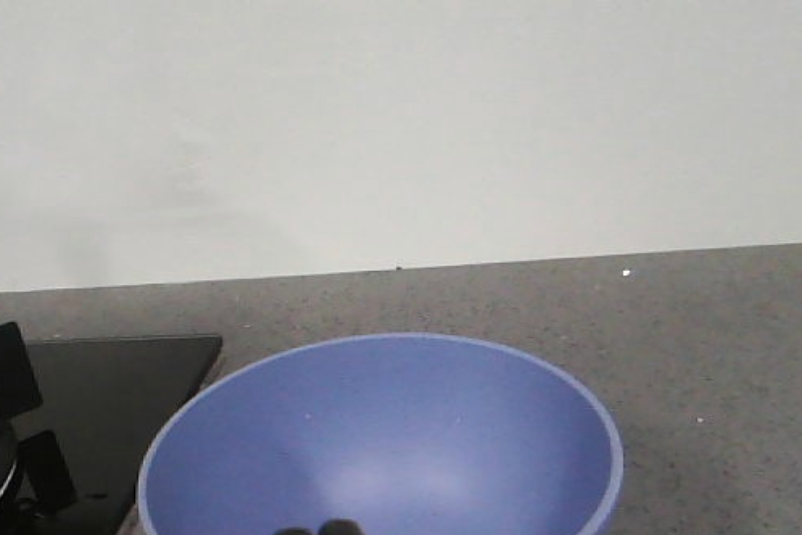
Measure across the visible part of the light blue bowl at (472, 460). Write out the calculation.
True size: about 14.1 cm
Edge pixels: (149, 453), (603, 532)
Apparent size = sqrt((603 - 149)^2 + (532 - 453)^2) = 461 px
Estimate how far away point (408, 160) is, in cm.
53.7
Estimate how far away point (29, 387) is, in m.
0.411
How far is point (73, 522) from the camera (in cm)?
34.6
